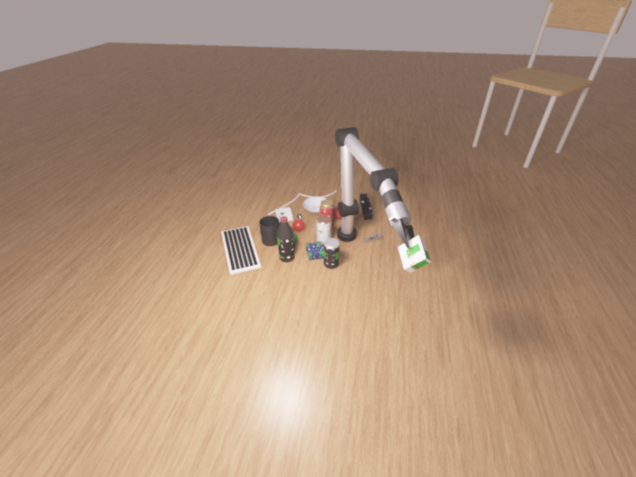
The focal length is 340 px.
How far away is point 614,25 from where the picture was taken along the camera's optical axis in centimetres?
186.9

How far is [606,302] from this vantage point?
4.281 feet

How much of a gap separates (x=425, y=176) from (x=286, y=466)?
5.571 feet

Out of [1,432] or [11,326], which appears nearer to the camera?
[1,432]

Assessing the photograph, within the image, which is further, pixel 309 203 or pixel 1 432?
pixel 309 203

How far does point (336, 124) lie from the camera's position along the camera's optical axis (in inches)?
109.12

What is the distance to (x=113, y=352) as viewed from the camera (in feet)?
3.774

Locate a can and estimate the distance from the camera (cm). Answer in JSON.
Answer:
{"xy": [323, 228], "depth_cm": 152.4}

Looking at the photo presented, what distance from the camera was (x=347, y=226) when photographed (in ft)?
5.127

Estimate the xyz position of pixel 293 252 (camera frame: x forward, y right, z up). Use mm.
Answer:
(1483, -104, -60)

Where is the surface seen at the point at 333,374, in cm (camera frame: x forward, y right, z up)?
(108.3, 4.9, -42.9)

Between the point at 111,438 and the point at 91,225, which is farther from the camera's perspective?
the point at 91,225

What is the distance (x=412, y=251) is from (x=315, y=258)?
0.554m

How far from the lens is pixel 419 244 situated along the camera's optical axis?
1025mm

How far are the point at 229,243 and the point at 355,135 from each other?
0.731 metres

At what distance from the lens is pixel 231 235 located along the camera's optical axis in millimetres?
1614

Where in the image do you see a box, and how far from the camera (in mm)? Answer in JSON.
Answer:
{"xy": [315, 250], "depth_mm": 1506}

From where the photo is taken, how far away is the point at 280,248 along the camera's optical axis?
1.452m

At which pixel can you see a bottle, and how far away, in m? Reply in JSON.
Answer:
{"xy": [285, 241], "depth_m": 1.417}

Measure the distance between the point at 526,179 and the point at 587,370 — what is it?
1294 mm
